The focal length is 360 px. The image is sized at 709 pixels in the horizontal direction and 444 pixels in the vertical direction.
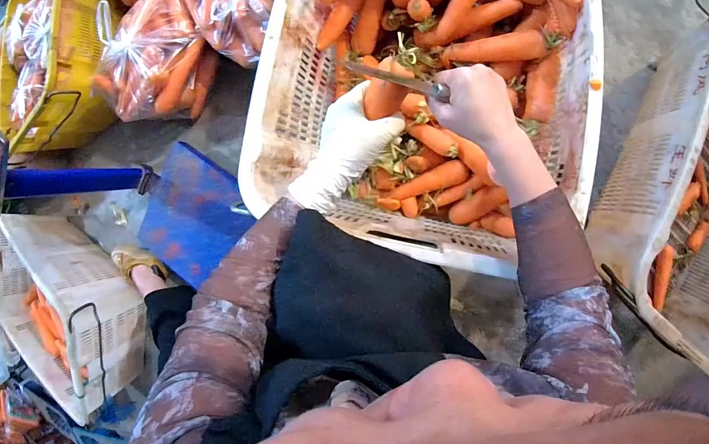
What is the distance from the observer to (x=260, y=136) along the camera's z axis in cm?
46.4

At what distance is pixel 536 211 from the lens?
13.60 inches

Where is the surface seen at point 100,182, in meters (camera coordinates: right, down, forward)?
(-0.678, -0.089, 0.779)

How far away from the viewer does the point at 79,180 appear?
76.8cm

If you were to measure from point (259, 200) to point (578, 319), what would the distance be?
0.413 metres

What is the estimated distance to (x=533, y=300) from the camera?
374 mm

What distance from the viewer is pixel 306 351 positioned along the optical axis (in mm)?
343

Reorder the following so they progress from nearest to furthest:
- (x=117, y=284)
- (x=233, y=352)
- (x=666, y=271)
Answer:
(x=233, y=352), (x=666, y=271), (x=117, y=284)

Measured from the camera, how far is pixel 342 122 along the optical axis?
1.234 ft

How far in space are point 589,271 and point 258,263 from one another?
36.3 cm

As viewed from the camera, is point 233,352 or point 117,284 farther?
point 117,284

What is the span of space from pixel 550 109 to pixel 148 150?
0.998 m

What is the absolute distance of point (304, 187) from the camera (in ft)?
1.242

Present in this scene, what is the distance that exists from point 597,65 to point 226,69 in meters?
0.803

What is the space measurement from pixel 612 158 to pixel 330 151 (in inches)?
27.93

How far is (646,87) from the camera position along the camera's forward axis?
0.599 meters

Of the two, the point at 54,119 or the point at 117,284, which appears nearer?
the point at 54,119

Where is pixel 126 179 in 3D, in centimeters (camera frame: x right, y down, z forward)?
(-58.8, -9.7, 78.8)

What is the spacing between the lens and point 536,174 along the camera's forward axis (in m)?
0.348

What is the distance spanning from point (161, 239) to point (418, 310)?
70.0cm

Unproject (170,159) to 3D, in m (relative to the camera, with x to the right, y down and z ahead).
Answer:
(-0.444, -0.141, 0.776)

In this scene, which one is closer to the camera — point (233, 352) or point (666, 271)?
point (233, 352)

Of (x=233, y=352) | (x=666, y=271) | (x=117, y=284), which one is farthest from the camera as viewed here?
(x=117, y=284)
